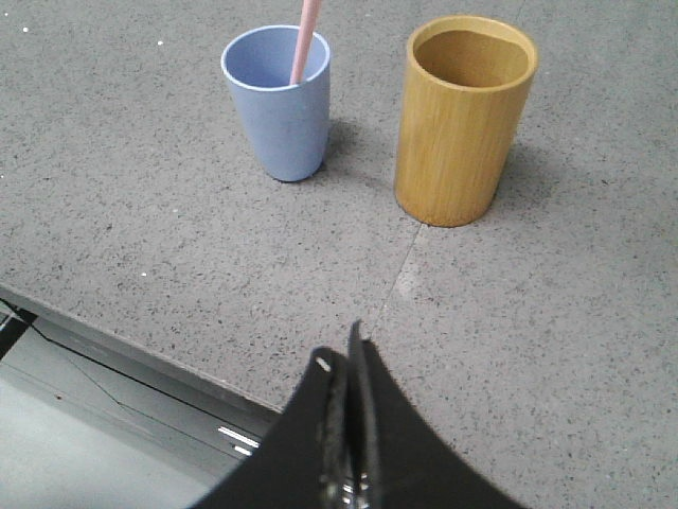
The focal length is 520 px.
the cup at (283, 116)_width:
6.9 centimeters
longest extent of the cup at (283, 116):
11.8 centimeters
